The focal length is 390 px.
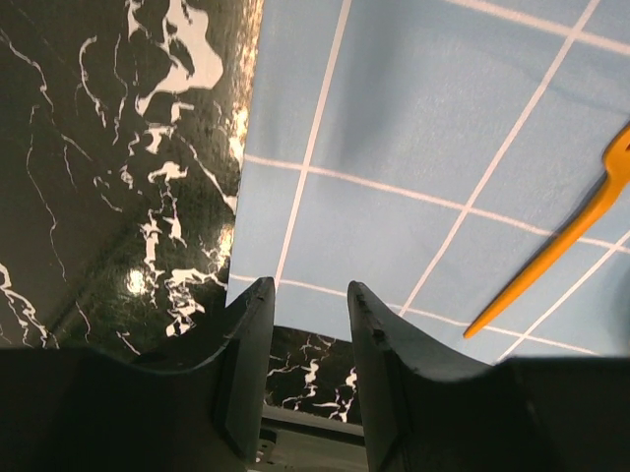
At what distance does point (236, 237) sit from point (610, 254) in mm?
201

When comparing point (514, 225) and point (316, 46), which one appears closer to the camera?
point (316, 46)

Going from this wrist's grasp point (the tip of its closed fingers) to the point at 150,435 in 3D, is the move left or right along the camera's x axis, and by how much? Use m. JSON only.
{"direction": "left", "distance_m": 0.020}

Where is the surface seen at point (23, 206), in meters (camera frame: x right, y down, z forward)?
(-0.173, -0.019, 0.224)

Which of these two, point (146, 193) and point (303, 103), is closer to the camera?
point (303, 103)

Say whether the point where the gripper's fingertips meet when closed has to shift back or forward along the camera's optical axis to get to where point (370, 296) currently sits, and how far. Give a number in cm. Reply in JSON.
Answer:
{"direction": "back", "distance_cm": 2.5}

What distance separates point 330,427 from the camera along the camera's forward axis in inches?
14.55

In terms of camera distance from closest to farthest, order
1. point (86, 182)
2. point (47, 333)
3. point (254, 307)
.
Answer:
1. point (254, 307)
2. point (86, 182)
3. point (47, 333)

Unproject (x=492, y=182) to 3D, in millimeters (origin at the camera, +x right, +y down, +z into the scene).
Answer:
(83, -27, 180)

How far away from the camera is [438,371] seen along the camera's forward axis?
6.6 centimetres

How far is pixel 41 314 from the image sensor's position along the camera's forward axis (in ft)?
0.968

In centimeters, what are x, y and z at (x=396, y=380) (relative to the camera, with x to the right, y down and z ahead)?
(1.5, 2.6, 7.2)

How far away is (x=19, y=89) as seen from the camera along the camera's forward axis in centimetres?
17.6

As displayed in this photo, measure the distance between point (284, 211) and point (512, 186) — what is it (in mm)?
112

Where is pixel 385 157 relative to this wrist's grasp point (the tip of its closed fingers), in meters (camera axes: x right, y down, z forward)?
(0.034, -0.057, 0.029)

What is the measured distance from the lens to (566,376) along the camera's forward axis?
33 mm

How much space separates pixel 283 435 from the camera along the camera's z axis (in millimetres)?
387

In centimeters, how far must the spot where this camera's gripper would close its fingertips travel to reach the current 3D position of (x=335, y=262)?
7.6

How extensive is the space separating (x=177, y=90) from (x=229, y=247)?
0.302 feet

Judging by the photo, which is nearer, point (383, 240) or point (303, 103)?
point (303, 103)

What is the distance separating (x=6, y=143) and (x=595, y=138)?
281 mm

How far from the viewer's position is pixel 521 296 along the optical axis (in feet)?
0.744

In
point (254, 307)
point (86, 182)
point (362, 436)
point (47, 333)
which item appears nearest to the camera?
point (254, 307)

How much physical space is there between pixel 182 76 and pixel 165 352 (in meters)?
0.131

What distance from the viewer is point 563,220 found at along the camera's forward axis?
0.619 ft

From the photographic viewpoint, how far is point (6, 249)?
0.250 meters

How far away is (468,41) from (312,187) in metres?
0.091
